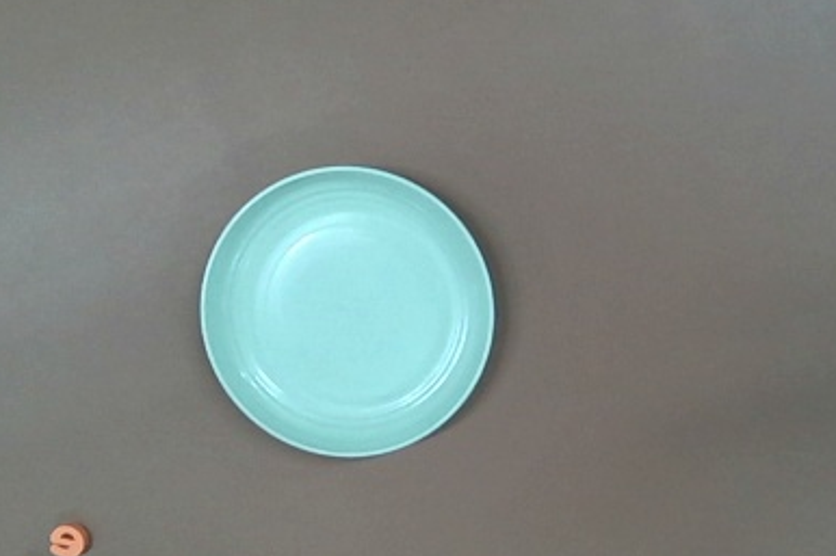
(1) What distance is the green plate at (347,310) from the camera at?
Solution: about 58.8 centimeters
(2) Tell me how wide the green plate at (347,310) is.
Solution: about 20.1 centimeters
